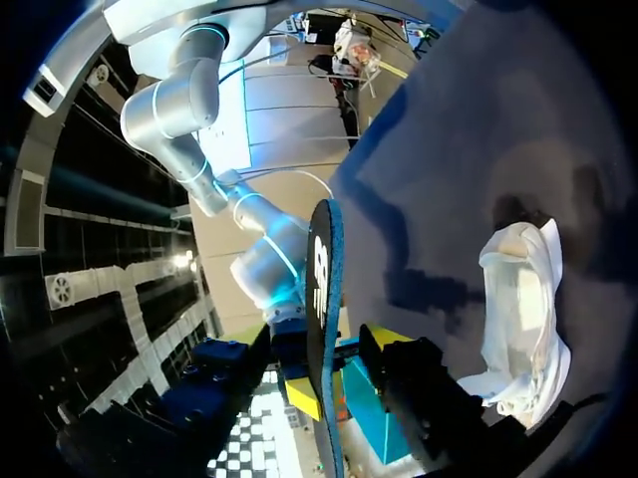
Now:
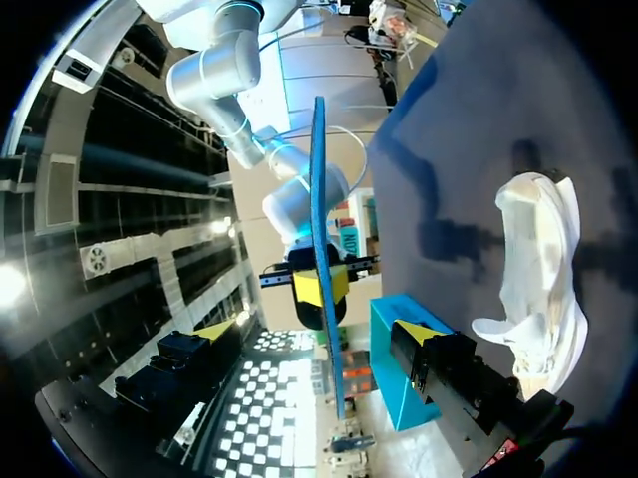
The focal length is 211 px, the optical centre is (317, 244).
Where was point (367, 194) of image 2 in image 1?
hidden
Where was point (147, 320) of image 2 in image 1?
[113, 356]
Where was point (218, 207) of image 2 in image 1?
[180, 240]
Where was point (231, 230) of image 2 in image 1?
[193, 264]
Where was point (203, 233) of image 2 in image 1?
[165, 267]
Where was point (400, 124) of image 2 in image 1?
[365, 165]
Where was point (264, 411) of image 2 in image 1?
[242, 446]
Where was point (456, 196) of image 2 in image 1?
[427, 247]
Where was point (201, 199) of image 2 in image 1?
[163, 232]
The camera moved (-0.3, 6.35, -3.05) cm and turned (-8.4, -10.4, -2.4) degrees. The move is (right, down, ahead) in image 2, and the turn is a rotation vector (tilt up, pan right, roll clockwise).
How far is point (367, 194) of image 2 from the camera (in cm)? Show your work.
In image 1: hidden, so can't triangulate
Depth by eye ≈ 170.8 cm
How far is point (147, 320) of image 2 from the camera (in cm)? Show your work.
In image 1: (113, 356)
Lens distortion: too large to triangulate
Depth by eye ≈ 402.7 cm
